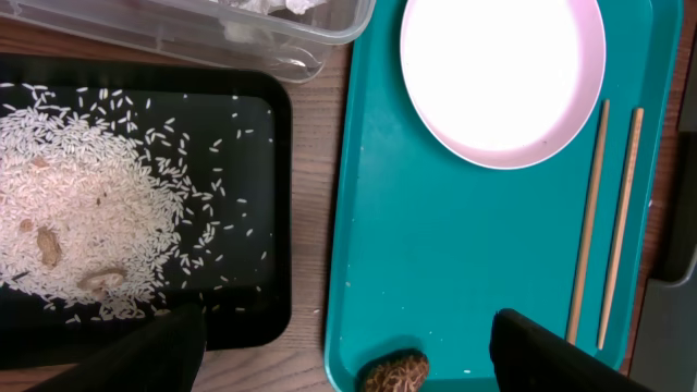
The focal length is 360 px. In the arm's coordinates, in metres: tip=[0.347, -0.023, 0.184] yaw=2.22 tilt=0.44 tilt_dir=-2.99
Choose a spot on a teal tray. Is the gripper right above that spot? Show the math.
Teal tray: at (459, 232)
Spot straight below the gripper: (295, 221)
Error right in the picture ≈ 0.143 m
Error up in the picture ≈ -0.012 m
Picture right, in the arm's axes = (cos(yaw), sin(yaw)) = (cos(2.22), sin(2.22)) = (-0.605, 0.797)
Picture up, in the arm's axes = (-sin(yaw), cos(yaw)) = (-0.797, -0.605)
Move = error right × picture right + error up × picture up = 0.143 × (-0.605, 0.797) + (-0.012) × (-0.797, -0.605) = (-0.077, 0.121) m
Target = tip + move = (0.347, -0.023) + (-0.077, 0.121) = (0.270, 0.098) m
Distance to move = √((-0.077)² + 0.121²) = 0.143 m
Lined up (within 0.02 m)? 0.143 ≥ 0.02, so no
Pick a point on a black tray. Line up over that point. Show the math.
Black tray: at (190, 93)
Spot straight below the gripper: (295, 221)
Error right in the picture ≈ -0.075 m
Error up in the picture ≈ 0.095 m
Picture right, in the arm's axes = (cos(yaw), sin(yaw)) = (cos(2.22), sin(2.22)) = (-0.605, 0.797)
Picture up, in the arm's axes = (-sin(yaw), cos(yaw)) = (-0.797, -0.605)
Move = error right × picture right + error up × picture up = -0.075 × (-0.605, 0.797) + 0.095 × (-0.797, -0.605) = (-0.030, -0.117) m
Target = tip + move = (0.347, -0.023) + (-0.030, -0.117) = (0.317, -0.140) m
Distance to move = √((-0.030)² + (-0.117)²) = 0.121 m
Lined up already (within 0.02 m)? 0.121 ≥ 0.02, so no
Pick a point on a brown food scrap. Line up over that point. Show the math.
Brown food scrap: at (47, 240)
Spot straight below the gripper: (295, 221)
Error right in the picture ≈ -0.166 m
Error up in the picture ≈ -0.009 m
Picture right, in the arm's axes = (cos(yaw), sin(yaw)) = (cos(2.22), sin(2.22)) = (-0.605, 0.797)
Picture up, in the arm's axes = (-sin(yaw), cos(yaw)) = (-0.797, -0.605)
Move = error right × picture right + error up × picture up = -0.166 × (-0.605, 0.797) + (-0.009) × (-0.797, -0.605) = (0.108, -0.127) m
Target = tip + move = (0.347, -0.023) + (0.108, -0.127) = (0.455, -0.150) m
Distance to move = √(0.108² + (-0.127)²) = 0.167 m
Lined up already (within 0.02 m)? 0.167 ≥ 0.02, so no
